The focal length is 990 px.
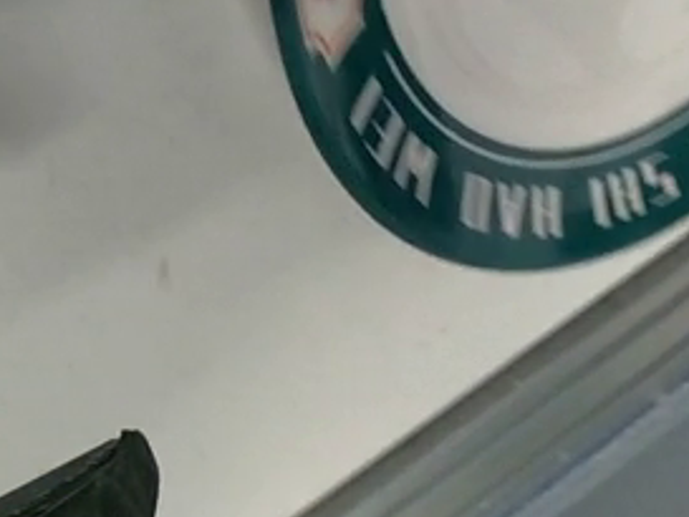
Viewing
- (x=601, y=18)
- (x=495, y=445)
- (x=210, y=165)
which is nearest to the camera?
(x=210, y=165)

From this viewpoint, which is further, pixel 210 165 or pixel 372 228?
pixel 372 228

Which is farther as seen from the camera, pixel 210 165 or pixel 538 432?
pixel 538 432

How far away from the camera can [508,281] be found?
0.282 metres

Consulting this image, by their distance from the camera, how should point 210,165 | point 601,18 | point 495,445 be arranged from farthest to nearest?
point 495,445 → point 601,18 → point 210,165

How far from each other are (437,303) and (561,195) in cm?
4.7

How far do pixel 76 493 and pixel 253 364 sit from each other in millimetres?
125

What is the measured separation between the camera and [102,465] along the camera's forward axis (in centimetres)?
13.4

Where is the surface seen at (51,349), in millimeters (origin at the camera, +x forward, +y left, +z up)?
(216, 61, -20)

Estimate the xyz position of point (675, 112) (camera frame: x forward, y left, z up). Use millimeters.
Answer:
(268, -91, 40)

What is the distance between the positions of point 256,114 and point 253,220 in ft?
0.085

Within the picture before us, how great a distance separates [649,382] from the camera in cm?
36.0

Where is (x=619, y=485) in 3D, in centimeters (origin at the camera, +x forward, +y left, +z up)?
(40.1, -11.6, -9.6)

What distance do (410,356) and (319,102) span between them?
111 millimetres

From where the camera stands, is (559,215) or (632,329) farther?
(632,329)

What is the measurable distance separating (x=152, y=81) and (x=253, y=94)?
21 millimetres

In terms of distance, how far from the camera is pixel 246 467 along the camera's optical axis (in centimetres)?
27.1

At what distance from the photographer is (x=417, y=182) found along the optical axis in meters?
0.216

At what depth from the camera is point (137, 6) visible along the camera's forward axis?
7.18 inches

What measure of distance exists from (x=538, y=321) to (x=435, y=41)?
0.115m

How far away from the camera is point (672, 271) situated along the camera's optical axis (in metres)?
0.325

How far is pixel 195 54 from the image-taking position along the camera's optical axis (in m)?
0.193

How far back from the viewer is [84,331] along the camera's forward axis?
0.713 feet
